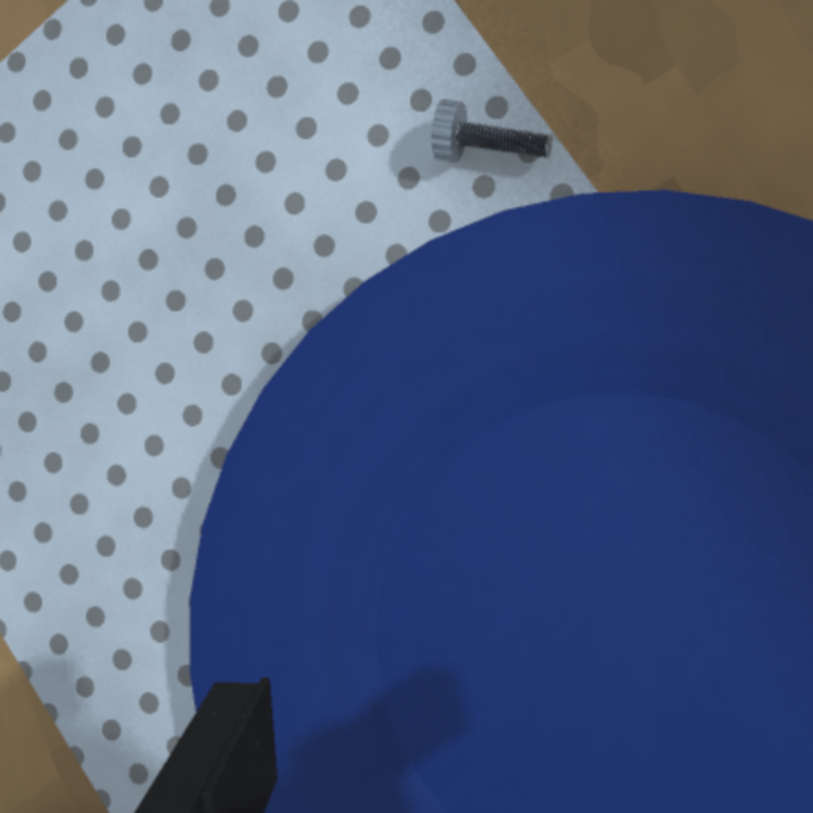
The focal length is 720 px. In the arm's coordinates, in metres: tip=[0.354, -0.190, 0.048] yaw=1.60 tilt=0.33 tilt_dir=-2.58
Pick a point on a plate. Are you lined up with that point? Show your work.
Plate: at (643, 550)
Where the gripper would land: (587, 603)
Gap right in the picture ~ 0.013 m
Gap up in the picture ~ 0.015 m
Picture right, in the arm's axes = (cos(yaw), sin(yaw)) = (cos(1.60), sin(1.60)) = (-0.029, 1.000)
Picture up, in the arm's axes = (-sin(yaw), cos(yaw)) = (-1.000, -0.029)
Move = gap right * picture right + gap up * picture up = 0.013 * (-0.029, 1.000) + 0.015 * (-1.000, -0.029) = (-0.015, 0.013) m
Goal = tip + move = (0.354, -0.190) + (-0.015, 0.013) = (0.339, -0.177) m
Distance to move = sqrt((-0.015)**2 + 0.013**2) = 0.01985 m
Lined up (within 0.02 m)? 0.01985 < 0.02, so yes
